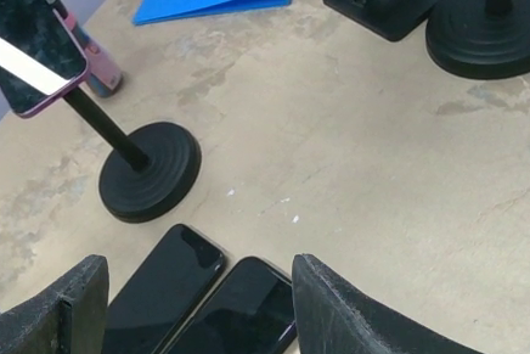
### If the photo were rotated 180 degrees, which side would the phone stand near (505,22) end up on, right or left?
Left

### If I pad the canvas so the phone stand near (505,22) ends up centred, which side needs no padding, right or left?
Left

